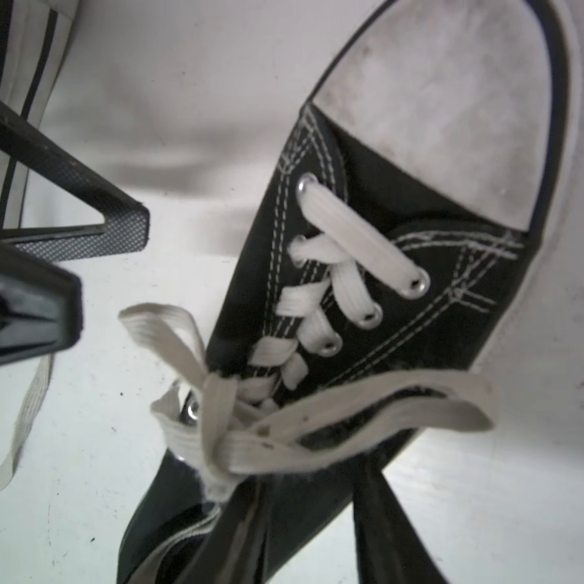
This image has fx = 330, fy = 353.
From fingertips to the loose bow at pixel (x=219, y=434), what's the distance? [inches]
1.3
